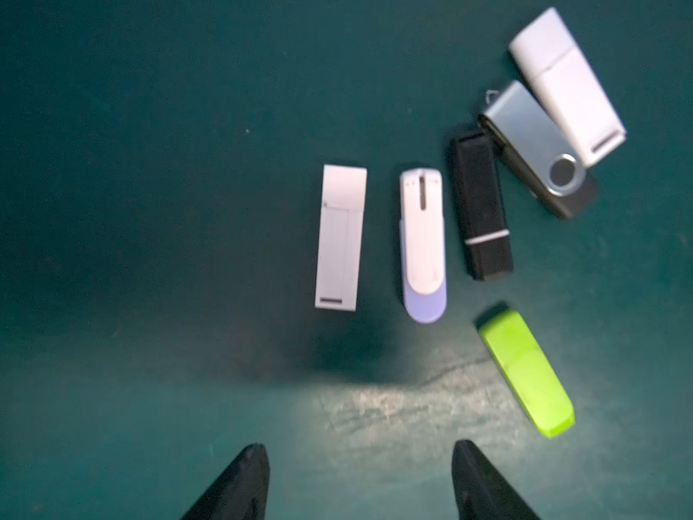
**What's the distance from my viewpoint to the slim white rectangular stick located at 341,237? Round it.**
13 cm

**Which of the dark green felt mat located at 131,226 and the white capped drive located at 566,85 is the camera farther from?**
the dark green felt mat

**What's the z-distance of the white-and-lavender swivel drive located at 423,245 from the camera? Round it.**
12 cm

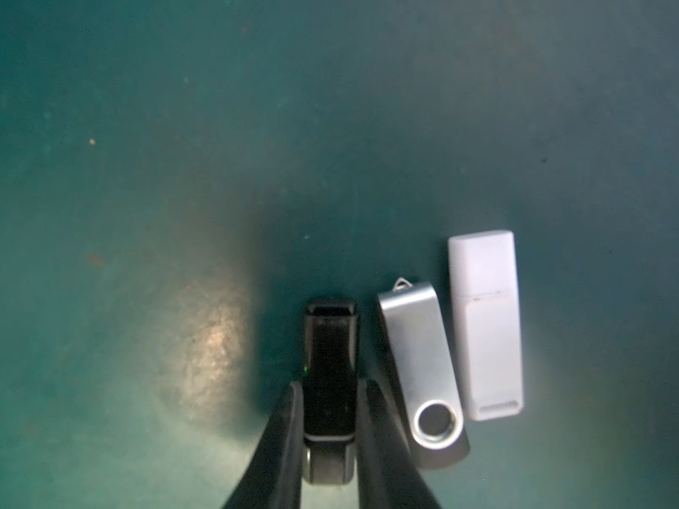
**What's the distance from my viewpoint to the black flash drive located at 330,348? Round it.**
8 cm

**What's the z-distance of the green mat located at 87,220 from the camera? Round it.**
8 cm

